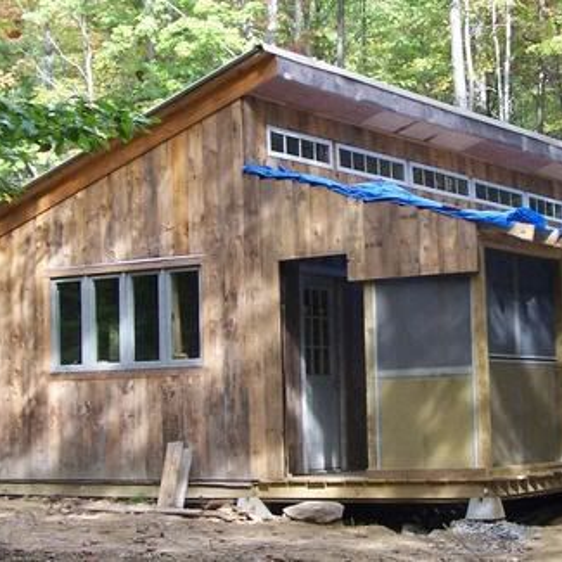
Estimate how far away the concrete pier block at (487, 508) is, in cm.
1026.6
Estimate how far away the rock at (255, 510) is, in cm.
1138.3
